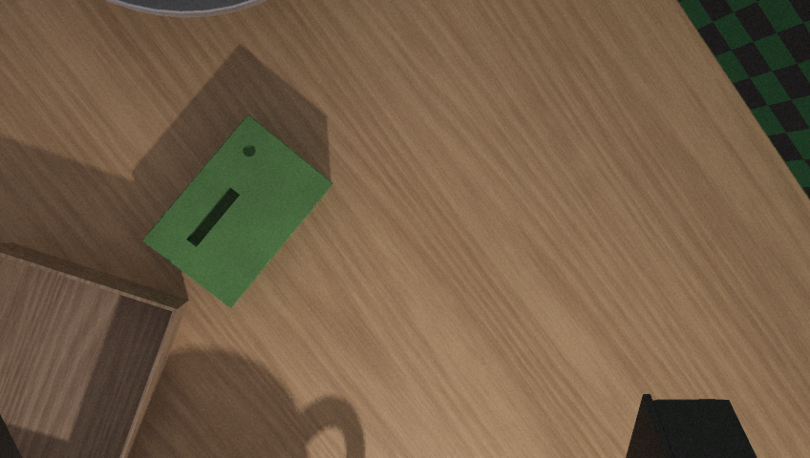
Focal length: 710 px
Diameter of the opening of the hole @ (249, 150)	0.7cm
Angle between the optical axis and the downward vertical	9°
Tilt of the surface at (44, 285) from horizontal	0°
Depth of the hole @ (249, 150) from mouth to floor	0.3cm
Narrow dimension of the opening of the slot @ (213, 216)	0.7cm
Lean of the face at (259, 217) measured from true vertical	90°
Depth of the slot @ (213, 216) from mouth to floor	1.3cm
